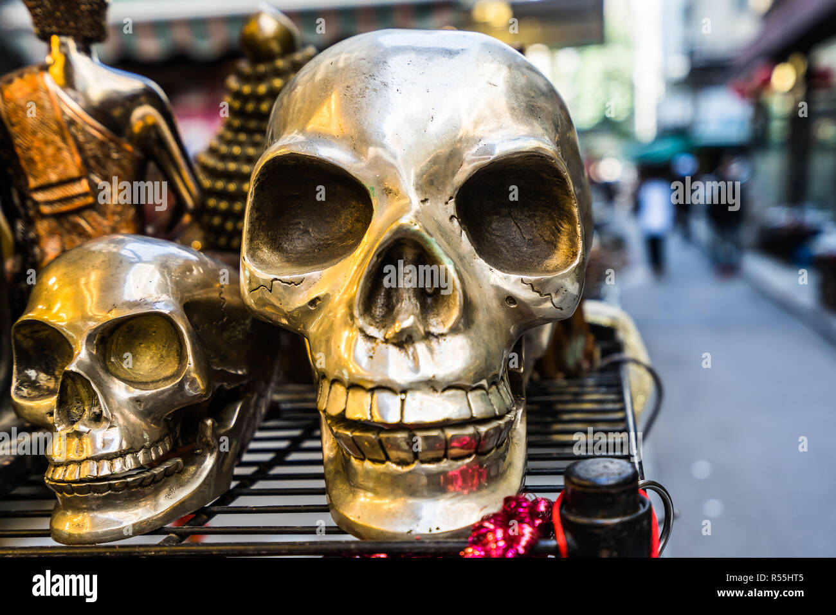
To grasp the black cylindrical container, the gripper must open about 3cm.
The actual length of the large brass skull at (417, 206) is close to 18cm.
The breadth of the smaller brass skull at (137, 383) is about 10cm.
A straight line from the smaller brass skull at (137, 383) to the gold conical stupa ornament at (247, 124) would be 20cm long.
